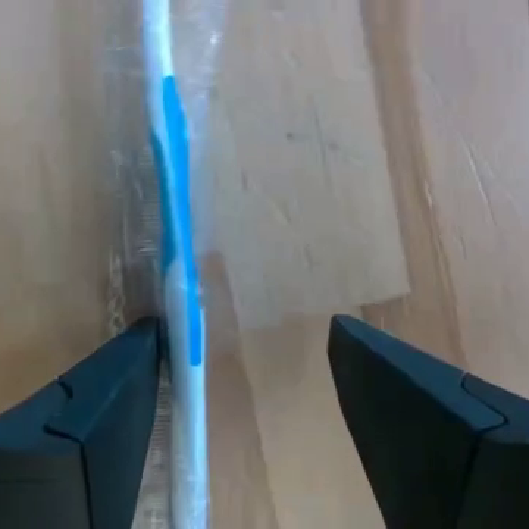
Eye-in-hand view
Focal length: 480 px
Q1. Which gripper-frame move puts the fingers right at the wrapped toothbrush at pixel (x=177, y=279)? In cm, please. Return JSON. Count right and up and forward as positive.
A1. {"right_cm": -1.7, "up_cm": 1.6, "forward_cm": -0.2}

